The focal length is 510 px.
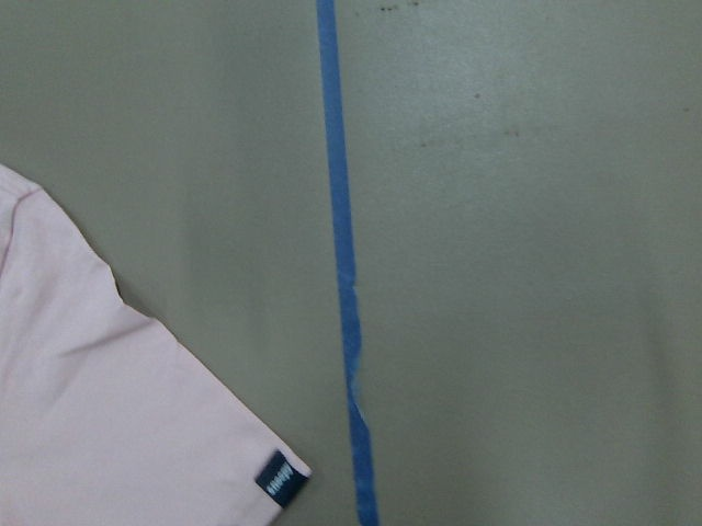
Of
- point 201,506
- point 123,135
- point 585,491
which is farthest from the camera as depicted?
point 123,135

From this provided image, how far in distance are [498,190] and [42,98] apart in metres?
0.26

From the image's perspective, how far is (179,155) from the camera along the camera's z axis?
0.27 m

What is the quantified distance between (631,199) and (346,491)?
19.1 cm

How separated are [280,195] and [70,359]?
0.454 feet

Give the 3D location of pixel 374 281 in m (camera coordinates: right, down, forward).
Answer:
(0.011, 0.010, 0.249)

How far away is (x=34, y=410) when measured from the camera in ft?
0.85

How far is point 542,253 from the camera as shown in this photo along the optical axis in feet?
0.79

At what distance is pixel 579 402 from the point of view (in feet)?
0.75

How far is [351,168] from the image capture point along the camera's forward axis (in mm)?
260

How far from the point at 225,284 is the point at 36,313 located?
0.344 ft

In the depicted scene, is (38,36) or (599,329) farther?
(38,36)

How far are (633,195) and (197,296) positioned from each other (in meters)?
0.22

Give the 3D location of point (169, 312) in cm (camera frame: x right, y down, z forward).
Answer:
(-9.4, 2.7, 26.1)

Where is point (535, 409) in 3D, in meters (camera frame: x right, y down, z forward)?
(0.083, 0.067, 0.231)

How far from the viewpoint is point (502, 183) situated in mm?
248

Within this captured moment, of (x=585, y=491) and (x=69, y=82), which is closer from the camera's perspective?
(x=585, y=491)

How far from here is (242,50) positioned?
10.94 inches

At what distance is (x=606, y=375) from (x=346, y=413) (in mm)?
120

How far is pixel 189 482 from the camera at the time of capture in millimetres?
247

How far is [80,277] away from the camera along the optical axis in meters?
0.27

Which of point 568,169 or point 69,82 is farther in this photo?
point 69,82

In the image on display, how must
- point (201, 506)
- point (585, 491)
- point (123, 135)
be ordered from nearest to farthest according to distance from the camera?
point (585, 491)
point (201, 506)
point (123, 135)
